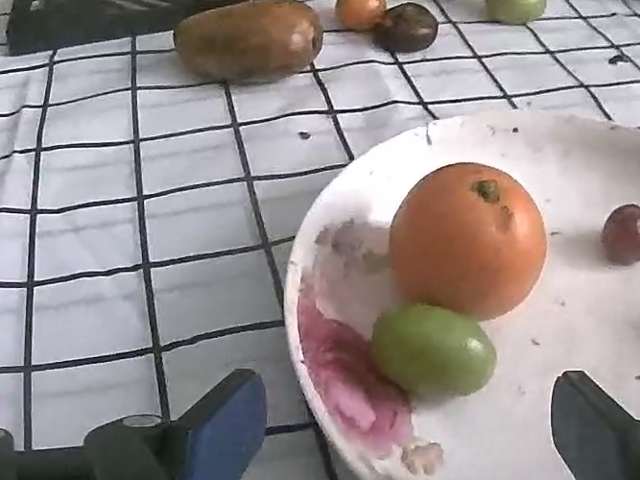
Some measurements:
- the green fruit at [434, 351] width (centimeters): 3.7
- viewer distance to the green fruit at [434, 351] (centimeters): 20.7
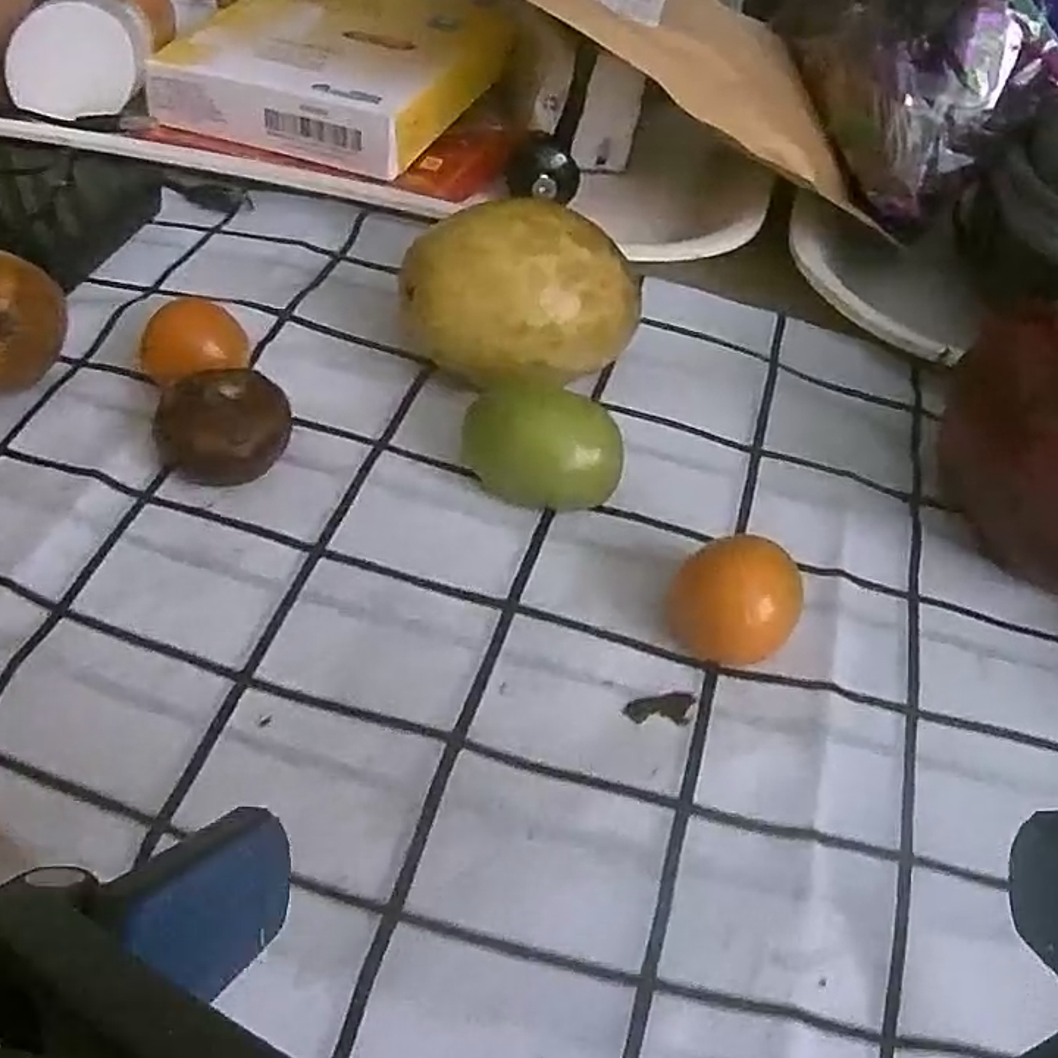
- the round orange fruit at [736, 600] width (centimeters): 2.8
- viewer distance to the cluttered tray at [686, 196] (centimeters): 38.3
